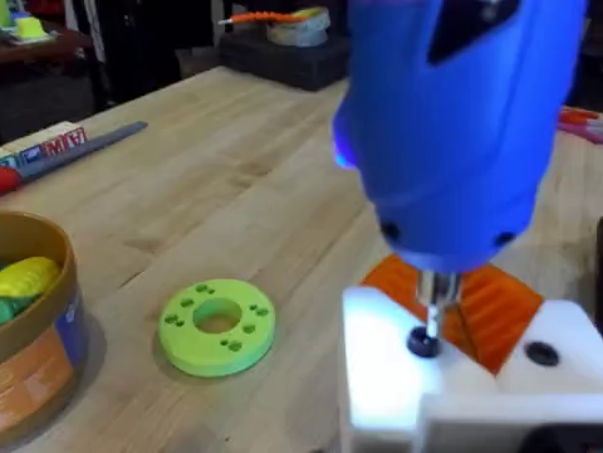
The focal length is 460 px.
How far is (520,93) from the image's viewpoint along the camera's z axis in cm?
7.6

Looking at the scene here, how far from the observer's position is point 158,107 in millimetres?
747

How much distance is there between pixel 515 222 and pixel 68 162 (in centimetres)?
60.5

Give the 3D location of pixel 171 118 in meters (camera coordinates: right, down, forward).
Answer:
(-0.198, -0.164, 0.712)

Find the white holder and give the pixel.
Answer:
[476,376]

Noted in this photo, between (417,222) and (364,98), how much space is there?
27mm

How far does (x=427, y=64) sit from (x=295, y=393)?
292 mm

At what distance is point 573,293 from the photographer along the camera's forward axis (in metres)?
0.419

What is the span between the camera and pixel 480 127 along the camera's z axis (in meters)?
0.078

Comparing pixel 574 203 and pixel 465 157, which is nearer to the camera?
pixel 465 157

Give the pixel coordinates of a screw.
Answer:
(423,342)

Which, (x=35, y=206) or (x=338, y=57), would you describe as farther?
(x=338, y=57)

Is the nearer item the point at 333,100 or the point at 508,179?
the point at 508,179

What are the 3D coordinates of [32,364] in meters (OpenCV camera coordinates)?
(-0.153, 0.078, 0.266)

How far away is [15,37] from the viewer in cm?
141.4

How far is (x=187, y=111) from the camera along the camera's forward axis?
73.7 cm

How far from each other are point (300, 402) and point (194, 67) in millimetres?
2429

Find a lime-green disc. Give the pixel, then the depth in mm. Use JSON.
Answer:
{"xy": [215, 326], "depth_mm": 370}

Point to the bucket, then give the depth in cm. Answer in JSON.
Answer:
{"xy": [11, 340], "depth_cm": 24.7}

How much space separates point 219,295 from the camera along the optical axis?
377mm

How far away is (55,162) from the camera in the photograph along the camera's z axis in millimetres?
571
